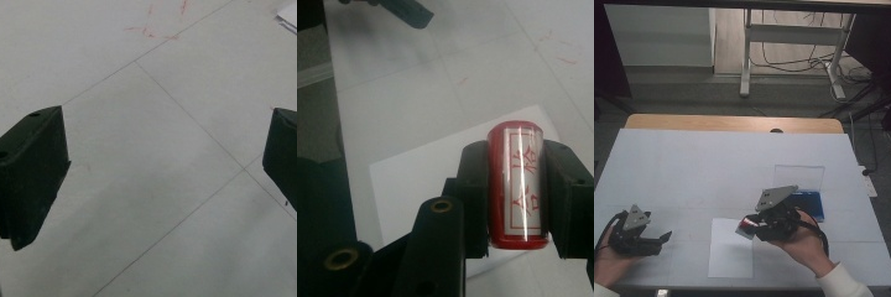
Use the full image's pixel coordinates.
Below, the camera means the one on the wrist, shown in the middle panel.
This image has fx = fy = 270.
Operator: Can you tell how far the small red cylinder at (520, 186) is from the camera?
1) 2.3 in 2) 3.3 in 3) 4.7 in
Robot: 2)
Operator: How much larger is the depth of pixel (312, 55) than that of pixel (462, 67)?
1) 13.1 in 2) 21.2 in 3) 34.5 in
Robot: 3)
Operator: what is distance between the small red cylinder at (520, 186) and pixel (463, 42)
1) 2.4 in 2) 9.1 in 3) 4.6 in
Robot: 2)
Operator: What's nearer the camera in this picture, pixel (546, 83) or pixel (563, 199)?
1) pixel (563, 199) 2) pixel (546, 83)
Robot: 1)
